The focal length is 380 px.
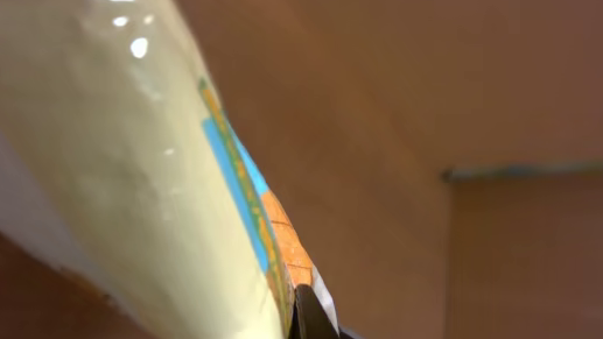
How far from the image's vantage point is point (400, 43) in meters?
0.409

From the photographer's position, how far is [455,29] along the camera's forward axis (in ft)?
1.275

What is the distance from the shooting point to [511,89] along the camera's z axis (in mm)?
445

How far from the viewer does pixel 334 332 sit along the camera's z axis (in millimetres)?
69

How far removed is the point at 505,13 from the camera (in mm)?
367

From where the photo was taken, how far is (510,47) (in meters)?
0.399

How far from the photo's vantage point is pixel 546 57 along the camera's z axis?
404mm

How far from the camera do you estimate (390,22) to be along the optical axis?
1.271ft

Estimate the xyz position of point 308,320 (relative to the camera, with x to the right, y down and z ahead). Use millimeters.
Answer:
(1, 29, 73)

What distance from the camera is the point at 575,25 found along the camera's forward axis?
369 mm
